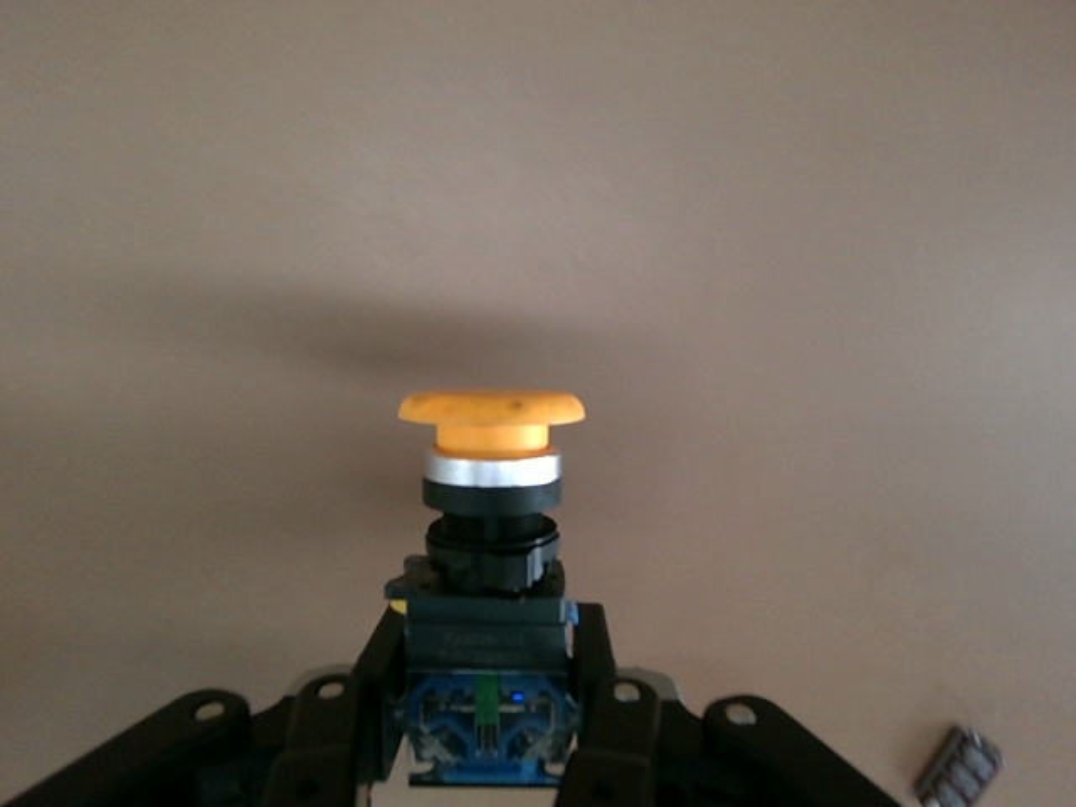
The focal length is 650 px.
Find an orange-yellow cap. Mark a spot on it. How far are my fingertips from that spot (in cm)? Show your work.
Where the fingertips would meet: at (499, 643), depth ≈ 16.4 cm
Orange-yellow cap: at (483, 424), depth ≈ 13.2 cm
Ahead = object depth - fingertip depth = 13.2 - 16.4 = -3.2 cm
Right of the fingertips ≈ -0.1 cm
Down from the fingertips ≈ -5.6 cm
Distance = sqrt(ahead^2 + right^2 + down^2) = sqrt((-3.2)^2 + (-0.1)^2 + (-5.6)^2) = 6.5 cm
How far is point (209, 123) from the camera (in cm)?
31.6
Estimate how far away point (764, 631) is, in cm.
42.0
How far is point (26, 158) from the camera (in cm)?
30.9
